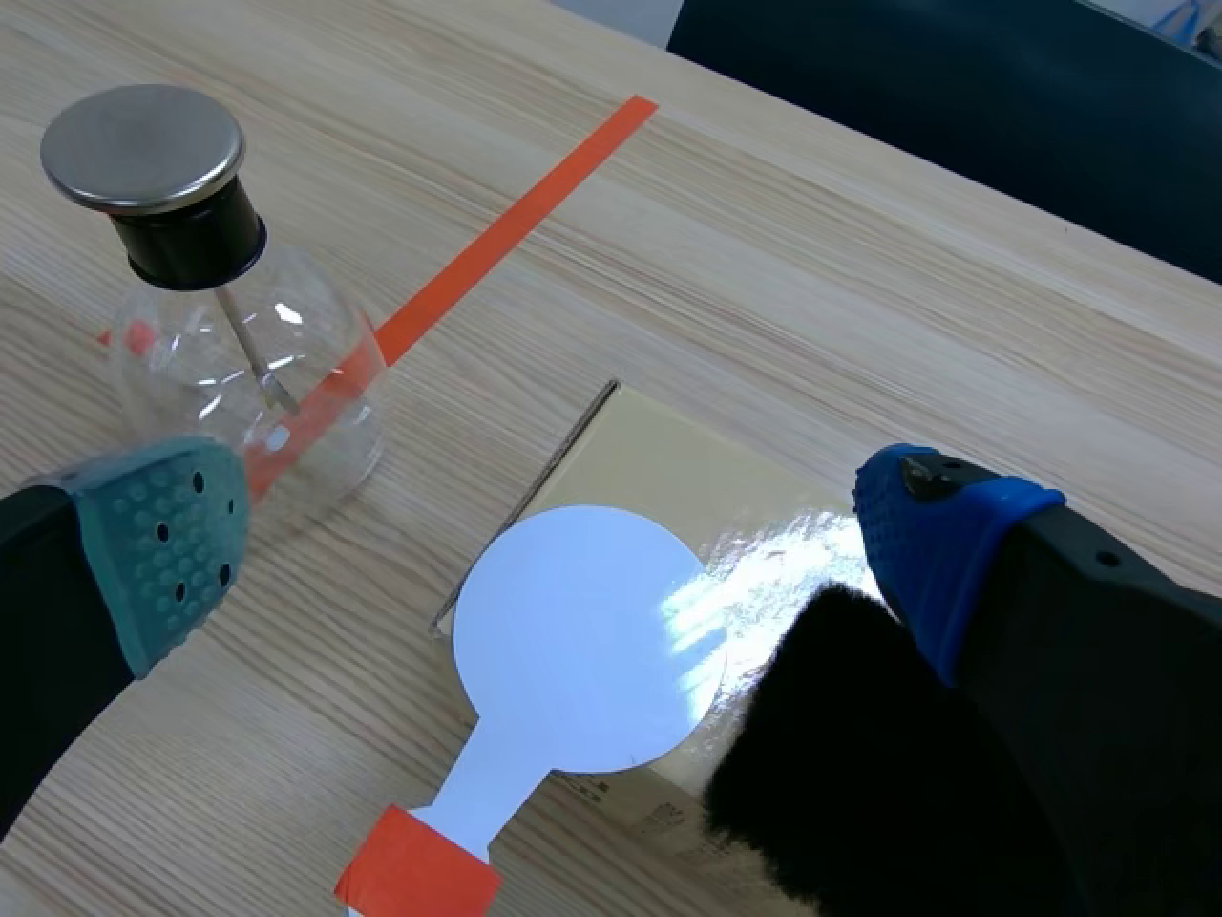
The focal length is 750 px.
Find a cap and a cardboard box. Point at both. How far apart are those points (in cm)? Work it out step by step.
Cap: at (142, 153), depth ≈ 20.1 cm
Cardboard box: at (774, 535), depth ≈ 21.0 cm
Offset across the image ≈ 20.3 cm
Depth offset = 21.0 - 20.1 = 0.9 cm
Straight-line distance = sqrt(offset across the image^2 + depth offset^2) = sqrt(20.3^2 + 0.9^2) = 20.3 cm
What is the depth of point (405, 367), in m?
0.36
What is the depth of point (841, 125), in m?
0.50
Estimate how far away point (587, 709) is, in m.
0.18
